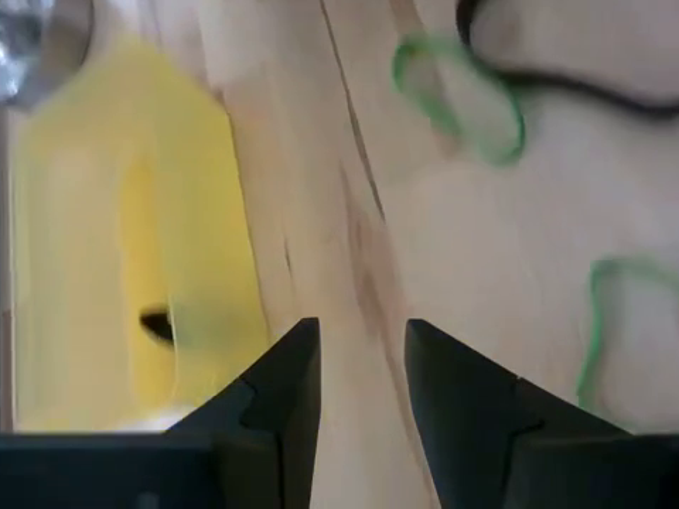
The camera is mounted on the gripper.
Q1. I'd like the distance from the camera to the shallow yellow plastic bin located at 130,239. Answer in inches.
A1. 12.0 in

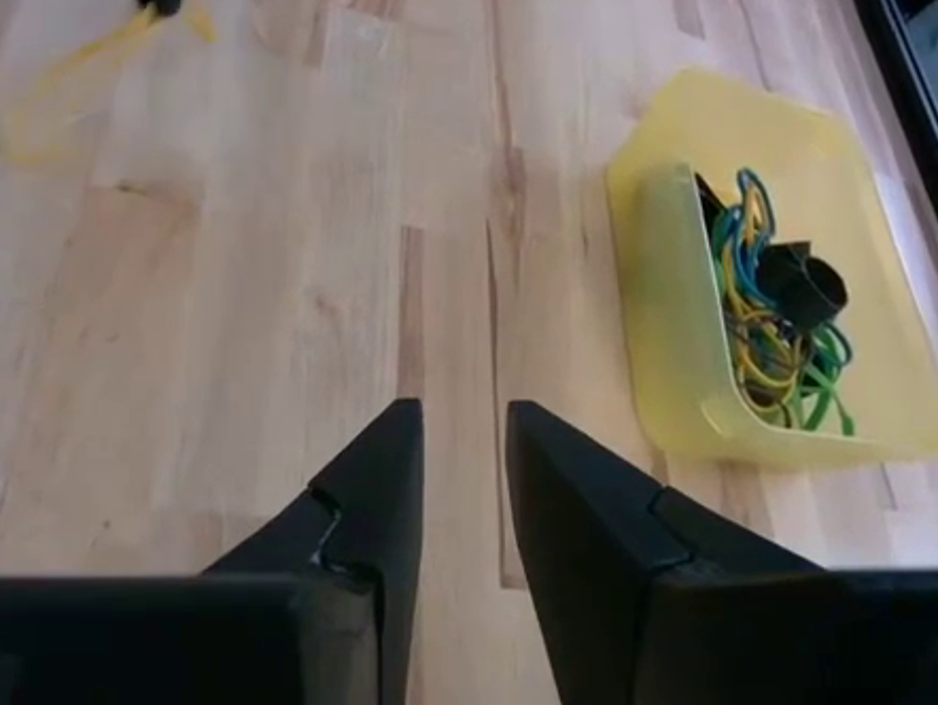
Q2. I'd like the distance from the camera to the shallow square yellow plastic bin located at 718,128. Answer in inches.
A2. 14.3 in

